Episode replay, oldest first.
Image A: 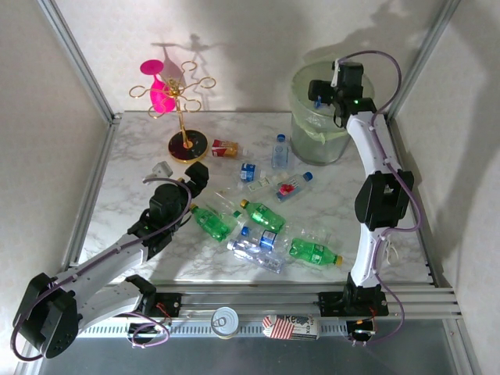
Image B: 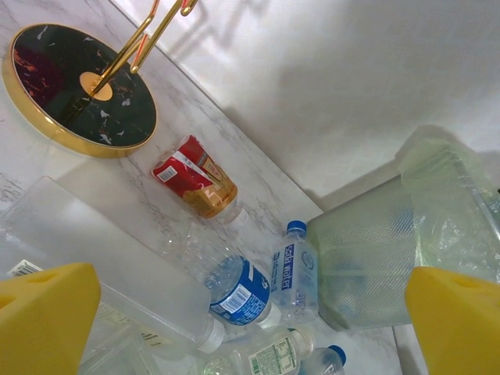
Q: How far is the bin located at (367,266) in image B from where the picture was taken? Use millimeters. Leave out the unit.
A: 449
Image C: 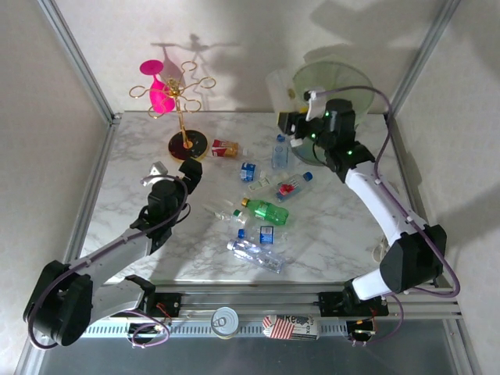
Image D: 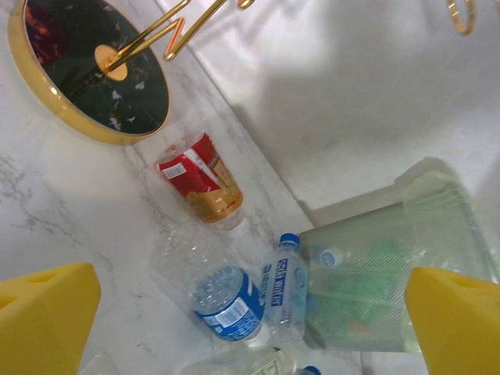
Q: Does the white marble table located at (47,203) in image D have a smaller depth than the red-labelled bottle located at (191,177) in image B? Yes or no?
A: yes
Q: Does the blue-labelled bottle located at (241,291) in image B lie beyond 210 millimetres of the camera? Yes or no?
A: yes
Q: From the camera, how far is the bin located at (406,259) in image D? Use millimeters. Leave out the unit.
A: 408
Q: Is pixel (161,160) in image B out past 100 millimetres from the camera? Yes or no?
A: yes
